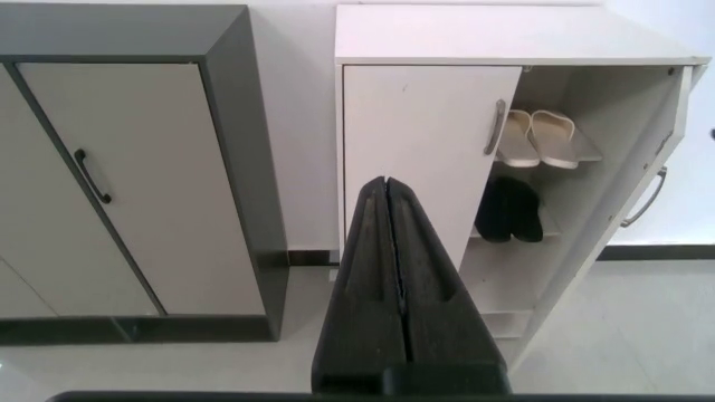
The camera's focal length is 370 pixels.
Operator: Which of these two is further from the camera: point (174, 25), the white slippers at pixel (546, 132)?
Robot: the white slippers at pixel (546, 132)
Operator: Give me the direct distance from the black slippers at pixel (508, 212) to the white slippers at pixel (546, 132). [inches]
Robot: 7.5 inches
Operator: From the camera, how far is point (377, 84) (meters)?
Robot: 0.459 meters
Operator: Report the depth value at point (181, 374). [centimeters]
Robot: 84.6 centimeters
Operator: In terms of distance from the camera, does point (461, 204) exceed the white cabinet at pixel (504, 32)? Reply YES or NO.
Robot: YES
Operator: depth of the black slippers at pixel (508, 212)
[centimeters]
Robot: 76.7 centimeters
